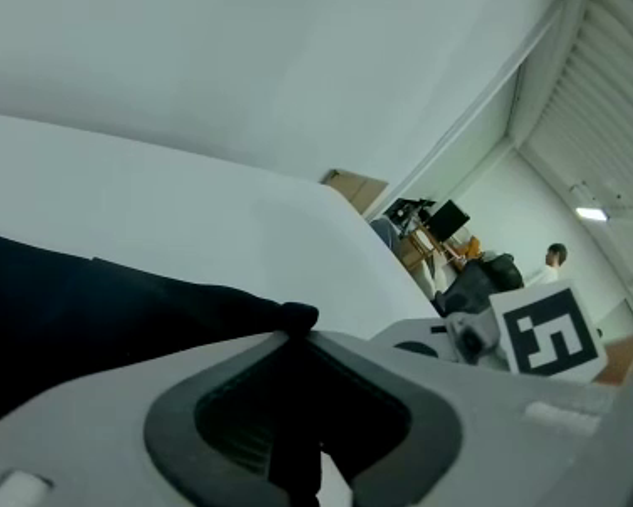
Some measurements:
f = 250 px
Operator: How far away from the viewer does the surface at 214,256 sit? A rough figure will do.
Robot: 28 cm
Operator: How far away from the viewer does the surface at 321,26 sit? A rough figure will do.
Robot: 39 cm
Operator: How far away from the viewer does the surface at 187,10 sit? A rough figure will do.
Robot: 25 cm
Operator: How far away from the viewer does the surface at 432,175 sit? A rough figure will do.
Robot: 262 cm
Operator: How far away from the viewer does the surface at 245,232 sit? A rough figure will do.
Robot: 34 cm
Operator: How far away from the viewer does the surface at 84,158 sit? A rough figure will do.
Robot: 22 cm
